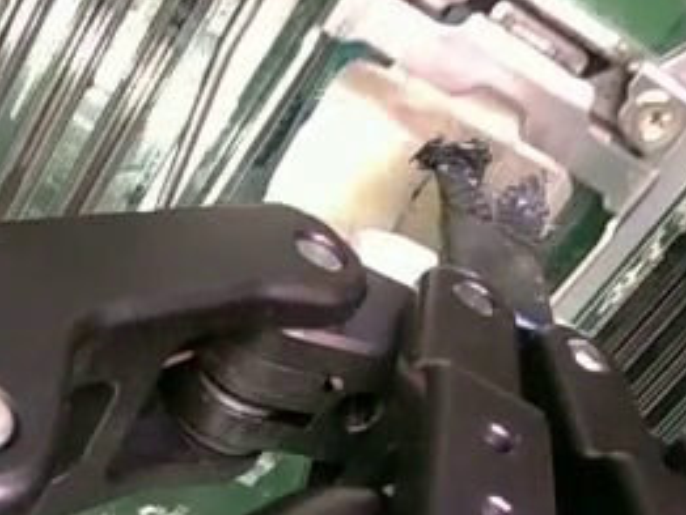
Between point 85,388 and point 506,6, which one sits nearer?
point 85,388

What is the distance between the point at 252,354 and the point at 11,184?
0.266ft

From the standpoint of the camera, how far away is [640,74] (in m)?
0.159

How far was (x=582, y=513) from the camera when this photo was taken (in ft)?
0.330

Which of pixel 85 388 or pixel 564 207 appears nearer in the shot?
pixel 85 388

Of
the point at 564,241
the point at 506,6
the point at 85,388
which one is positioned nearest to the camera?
the point at 85,388

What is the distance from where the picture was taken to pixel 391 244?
0.140 meters

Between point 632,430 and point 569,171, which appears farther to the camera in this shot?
point 569,171

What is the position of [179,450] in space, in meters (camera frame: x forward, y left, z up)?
(0.108, 0.017, -0.020)

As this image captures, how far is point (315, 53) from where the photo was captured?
0.523 feet

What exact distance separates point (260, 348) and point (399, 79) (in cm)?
6.6

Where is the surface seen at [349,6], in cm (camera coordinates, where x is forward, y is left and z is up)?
(15.4, -0.1, 3.7)

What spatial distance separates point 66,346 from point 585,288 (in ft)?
0.390

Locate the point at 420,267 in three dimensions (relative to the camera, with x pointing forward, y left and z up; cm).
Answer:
(13.9, -1.0, -0.1)

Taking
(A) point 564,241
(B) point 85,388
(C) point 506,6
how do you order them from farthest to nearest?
(A) point 564,241 > (C) point 506,6 > (B) point 85,388

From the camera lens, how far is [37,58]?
0.528 feet

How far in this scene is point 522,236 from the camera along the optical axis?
0.499 ft

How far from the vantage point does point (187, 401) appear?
0.109 metres

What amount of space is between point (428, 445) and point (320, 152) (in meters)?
0.083

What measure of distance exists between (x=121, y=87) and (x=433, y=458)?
9.9 cm

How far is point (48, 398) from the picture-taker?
2.96 inches

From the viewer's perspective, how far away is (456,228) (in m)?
0.145
